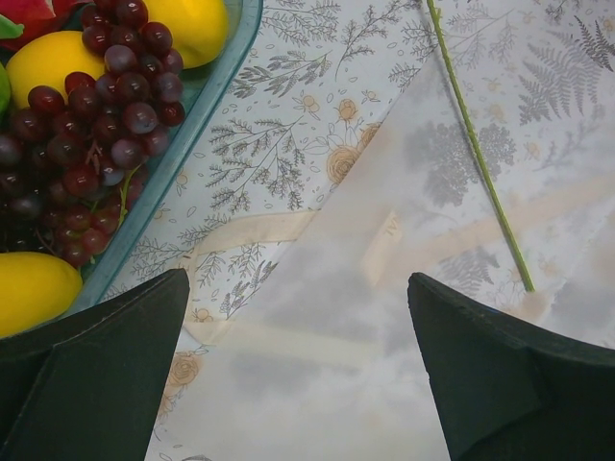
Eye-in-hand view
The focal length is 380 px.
What's the depth to the surface at (235, 371)? Answer in a sentence.
Answer: The surface at (235, 371) is at a depth of 342 mm.
Could you estimate how far the surface at (401, 204) is from the camera? Answer in a sentence.
Answer: The surface at (401, 204) appears at a camera distance of 373 mm.
Find the depth of the surface at (264, 150). Answer in a sentence.
Answer: The camera sees the surface at (264, 150) at a depth of 349 mm.
Am I right that the surface at (209, 145) is closer to the camera than the surface at (474, 371), or not? Reply YES or NO.
Answer: NO
